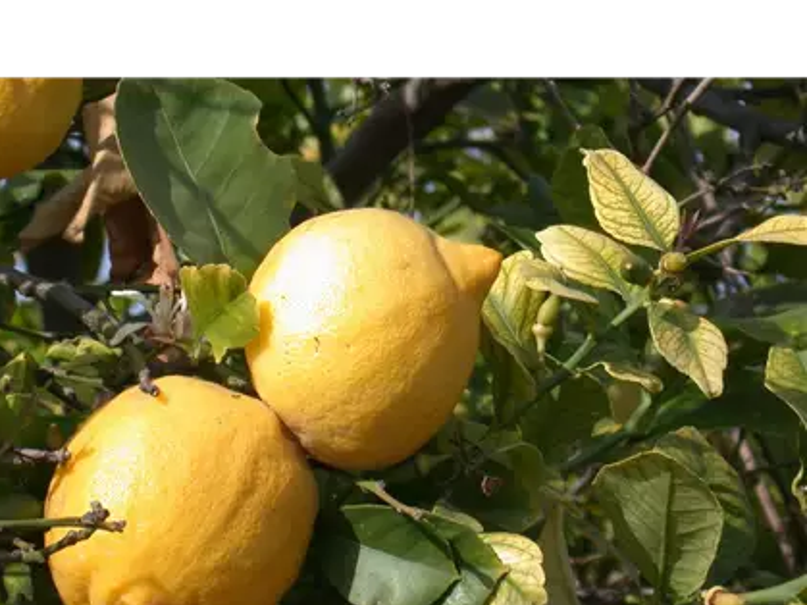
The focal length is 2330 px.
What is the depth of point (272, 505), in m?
0.611
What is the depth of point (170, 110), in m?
0.647
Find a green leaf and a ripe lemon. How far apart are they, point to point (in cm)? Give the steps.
Green leaf: at (207, 168), depth ≈ 65.1 cm
Ripe lemon: at (182, 519), depth ≈ 59.8 cm
Difference across the image ≈ 9.6 cm
Depth difference = 65.1 − 59.8 = 5.3 cm
Straight-line distance = √(difference across the image² + depth difference²) = √(9.6² + 5.3²) = 11.0 cm
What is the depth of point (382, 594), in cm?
62.0
